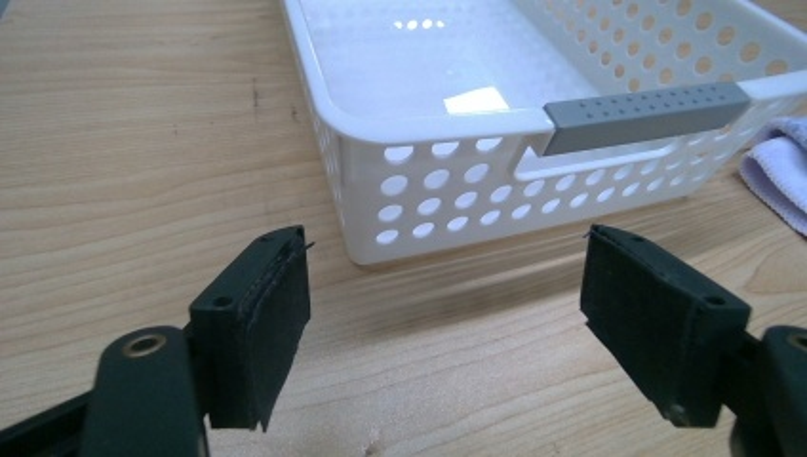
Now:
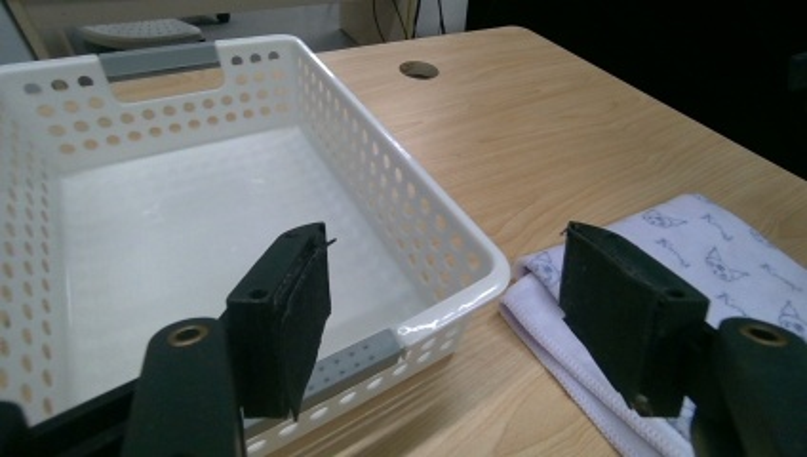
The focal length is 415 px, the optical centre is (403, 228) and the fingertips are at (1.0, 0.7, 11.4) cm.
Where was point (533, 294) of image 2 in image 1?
[786, 156]
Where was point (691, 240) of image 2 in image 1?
out of view
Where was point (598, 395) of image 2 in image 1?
out of view
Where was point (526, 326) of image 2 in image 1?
[777, 183]
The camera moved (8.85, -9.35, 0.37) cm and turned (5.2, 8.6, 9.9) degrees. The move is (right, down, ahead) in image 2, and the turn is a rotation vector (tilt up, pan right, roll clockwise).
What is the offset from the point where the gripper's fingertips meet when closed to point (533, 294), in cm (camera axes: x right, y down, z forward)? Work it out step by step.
In image 1: (786, 156)
Lens distortion: small
With the camera's turn undone = (786, 156) rotated by (-5.2, -8.6, -9.9) degrees = (667, 148)
Disparity in y = 148 - 294 = -146 px
Pixels from centre = 148 - 228 = -80 px
Depth = (focal length * move down - pixels from centre * move ahead) / disparity = (415 * (-9.35) - (-80) * 0.37) / (-146) = (-3880.25 - (-29.6)) / (-146) = -3850.65 / (-146) = 26.4 cm
Right of the camera = (x - centre x) * depth / focal length = (533 - 403) * 26.4 / 415 = 8.3 cm
Down from the camera = (y - centre y) * depth / focal length = (294 - 228) * 26.4 / 415 = 4.2 cm
Offset = (right, down, depth) - fingertips = (8.3, 4.2, 26.4) - (1.0, 0.7, 11.4) = (7.3, 3.5, 15.0) cm
Is that point where the fingertips would close? no
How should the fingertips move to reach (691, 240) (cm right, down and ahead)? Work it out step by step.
In image 1: out of view, so can't triangulate
Estimated depth: about 29.5 cm
Right of the camera: about 20.7 cm
Down from the camera: about 0.9 cm
Offset = (right, down, depth) - fingertips = (20.7, 0.9, 29.5) - (1.0, 0.7, 11.4) = (19.7, 0.2, 18.1) cm
Is that point where the fingertips would close? no
